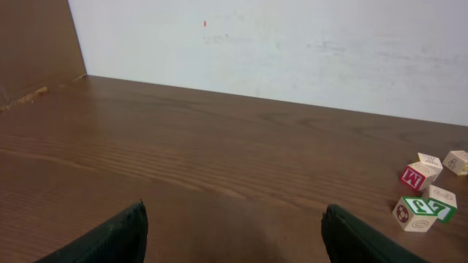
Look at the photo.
the pale block @ (431, 161) along-axis distance ahead of gripper - 9.5 inches
sideways move to the pale block @ (431, 161) - 12.2 inches right
